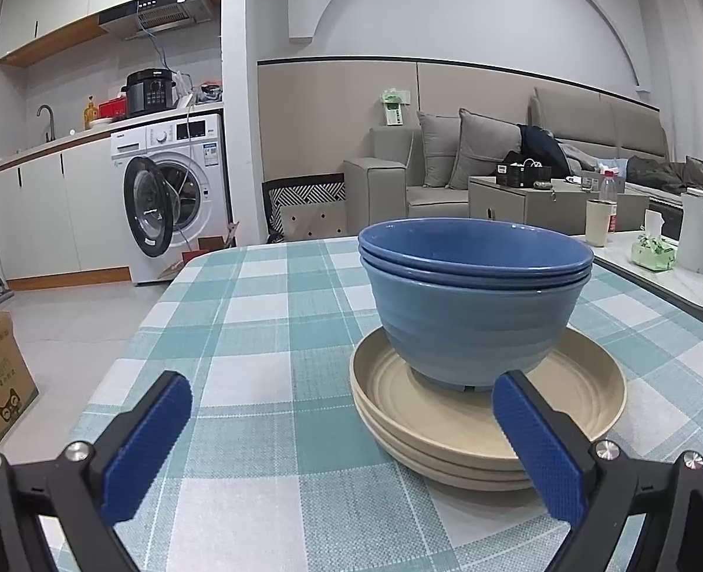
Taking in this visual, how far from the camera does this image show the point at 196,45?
1795 millimetres

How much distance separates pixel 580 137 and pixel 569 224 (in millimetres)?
1801

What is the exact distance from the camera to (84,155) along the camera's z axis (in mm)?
1492

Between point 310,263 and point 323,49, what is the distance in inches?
79.29

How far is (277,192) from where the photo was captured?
7.223ft

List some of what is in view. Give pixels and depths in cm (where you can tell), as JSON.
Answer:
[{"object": "white kettle", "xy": [702, 231]}, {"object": "table", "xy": [250, 324], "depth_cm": 39.4}, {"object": "washing machine", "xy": [175, 201]}]

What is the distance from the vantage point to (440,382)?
0.225 meters

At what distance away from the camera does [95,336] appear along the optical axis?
1236 millimetres

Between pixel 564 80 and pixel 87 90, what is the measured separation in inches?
142.48

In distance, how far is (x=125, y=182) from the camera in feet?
4.810

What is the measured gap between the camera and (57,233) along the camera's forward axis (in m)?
1.630

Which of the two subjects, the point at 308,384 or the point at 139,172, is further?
the point at 139,172

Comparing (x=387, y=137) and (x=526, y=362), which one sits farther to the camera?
(x=387, y=137)

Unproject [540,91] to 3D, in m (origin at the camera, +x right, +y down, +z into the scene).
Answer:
(1.400, -1.399, 2.090)

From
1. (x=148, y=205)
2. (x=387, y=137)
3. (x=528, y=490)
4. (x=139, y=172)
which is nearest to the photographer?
(x=528, y=490)

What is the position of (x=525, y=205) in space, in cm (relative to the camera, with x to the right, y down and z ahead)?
(55.4, -24.8, 103.0)

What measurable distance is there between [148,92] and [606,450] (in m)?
2.062

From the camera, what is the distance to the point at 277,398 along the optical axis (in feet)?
0.899
